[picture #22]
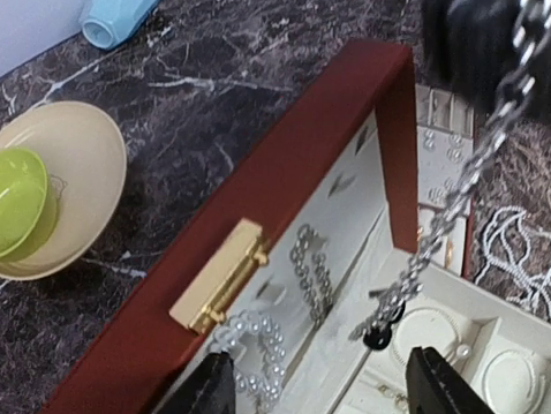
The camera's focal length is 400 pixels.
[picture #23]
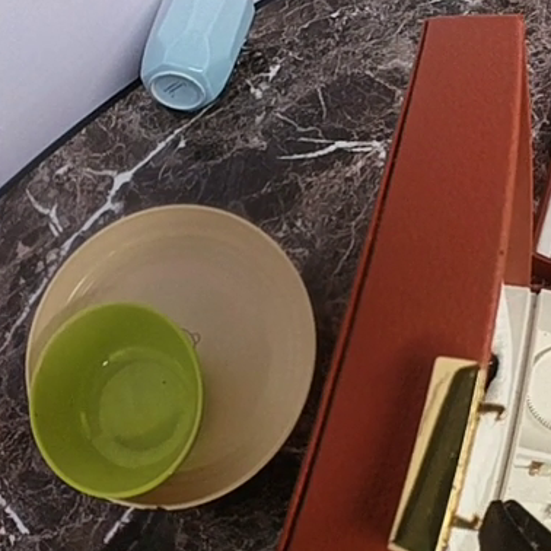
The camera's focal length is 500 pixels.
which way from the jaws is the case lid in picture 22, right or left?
left
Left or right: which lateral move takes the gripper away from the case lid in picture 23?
left
